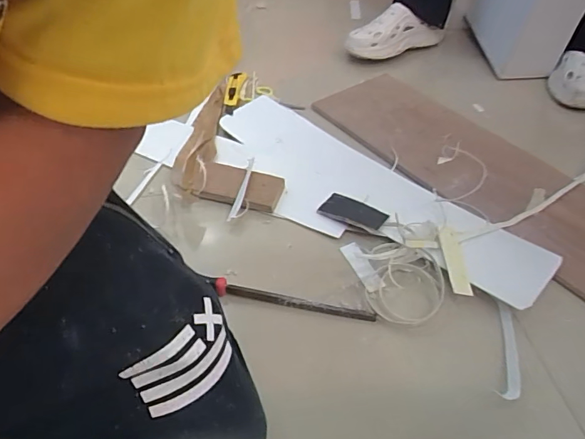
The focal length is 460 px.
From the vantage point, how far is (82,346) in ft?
1.129

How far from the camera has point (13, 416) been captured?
335 mm

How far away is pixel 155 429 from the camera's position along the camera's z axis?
367 mm

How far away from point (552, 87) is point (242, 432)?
951mm

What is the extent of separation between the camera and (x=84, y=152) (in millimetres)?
205

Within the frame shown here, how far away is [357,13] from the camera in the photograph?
127.7 cm

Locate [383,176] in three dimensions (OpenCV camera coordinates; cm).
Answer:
(15.5, -7.3, 77.8)

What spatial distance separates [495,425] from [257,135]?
58.0 centimetres

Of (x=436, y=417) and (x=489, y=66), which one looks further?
(x=489, y=66)

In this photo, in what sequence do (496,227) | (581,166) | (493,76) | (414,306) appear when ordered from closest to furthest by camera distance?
(414,306) < (496,227) < (581,166) < (493,76)

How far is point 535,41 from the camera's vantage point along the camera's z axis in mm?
999

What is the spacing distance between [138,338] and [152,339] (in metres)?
0.011

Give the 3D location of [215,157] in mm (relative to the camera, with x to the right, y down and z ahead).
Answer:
(-134, -107, 796)

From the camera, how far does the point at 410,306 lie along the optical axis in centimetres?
58.5

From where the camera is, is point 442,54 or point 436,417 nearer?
point 436,417

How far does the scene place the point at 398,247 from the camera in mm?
647

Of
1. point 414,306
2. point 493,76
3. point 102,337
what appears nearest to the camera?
point 102,337

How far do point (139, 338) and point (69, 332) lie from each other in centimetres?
5.1

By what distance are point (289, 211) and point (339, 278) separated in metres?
0.147

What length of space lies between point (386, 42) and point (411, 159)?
36.5 cm

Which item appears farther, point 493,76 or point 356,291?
point 493,76

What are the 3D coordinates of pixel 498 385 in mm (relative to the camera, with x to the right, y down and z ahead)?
(244, 196, 542)

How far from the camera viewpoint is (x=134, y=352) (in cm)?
35.4
